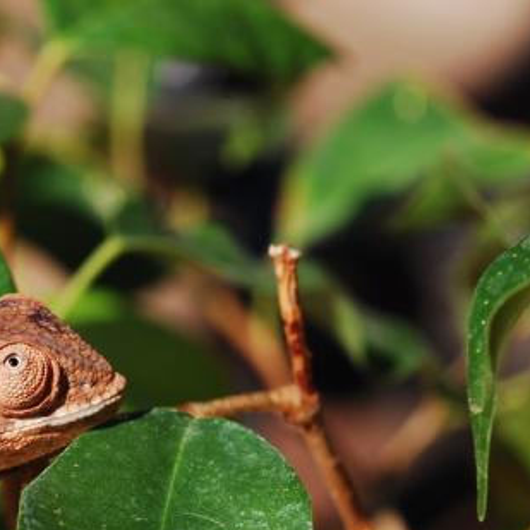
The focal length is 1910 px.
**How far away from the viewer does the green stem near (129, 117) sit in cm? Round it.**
48 centimeters

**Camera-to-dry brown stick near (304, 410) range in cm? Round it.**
26 centimeters

